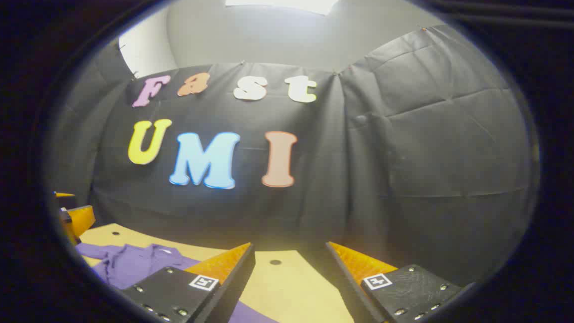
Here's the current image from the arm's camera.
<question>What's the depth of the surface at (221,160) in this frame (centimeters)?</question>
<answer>71.4 centimeters</answer>
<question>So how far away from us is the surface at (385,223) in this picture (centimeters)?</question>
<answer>52.0 centimeters</answer>
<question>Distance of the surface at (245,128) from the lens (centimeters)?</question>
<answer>80.4 centimeters</answer>
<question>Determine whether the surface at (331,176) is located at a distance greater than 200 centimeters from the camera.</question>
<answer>no</answer>
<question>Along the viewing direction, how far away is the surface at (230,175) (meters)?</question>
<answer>0.715 meters</answer>
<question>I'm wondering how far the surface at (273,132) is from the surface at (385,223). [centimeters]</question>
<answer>72.0 centimeters</answer>
